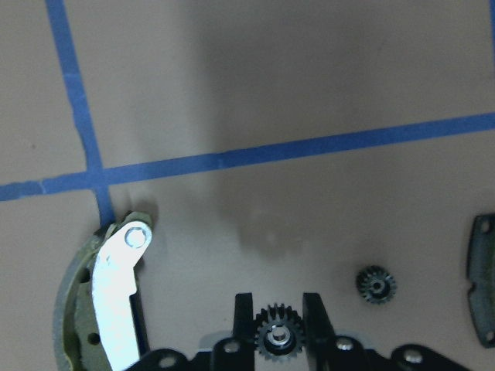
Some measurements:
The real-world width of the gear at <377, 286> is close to 0.024 m.
